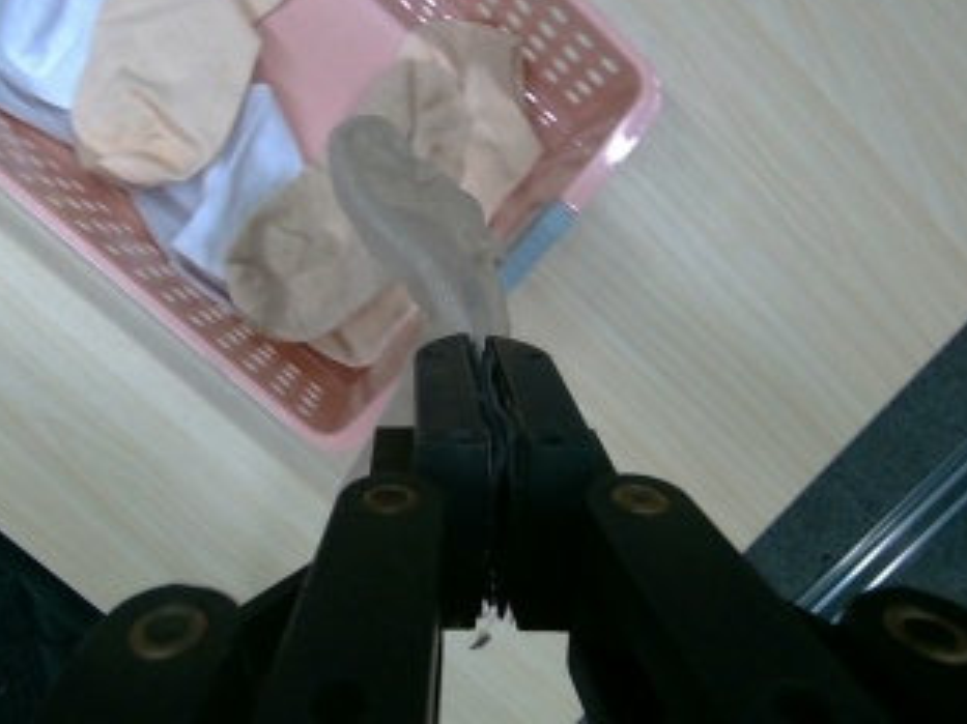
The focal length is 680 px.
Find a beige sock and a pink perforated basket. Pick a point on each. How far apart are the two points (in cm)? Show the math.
Beige sock: pixel (175, 45), depth ≈ 31.9 cm
Pink perforated basket: pixel (592, 85), depth ≈ 31.2 cm
Gap across the image ≈ 19.7 cm
Depth gap = 31.9 - 31.2 = 0.7 cm
Total distance = √(gap across the image² + depth gap²) = √(19.7² + 0.7²) = 19.7 cm
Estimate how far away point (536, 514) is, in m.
0.078
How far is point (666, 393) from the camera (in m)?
0.379
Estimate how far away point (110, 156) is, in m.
0.319
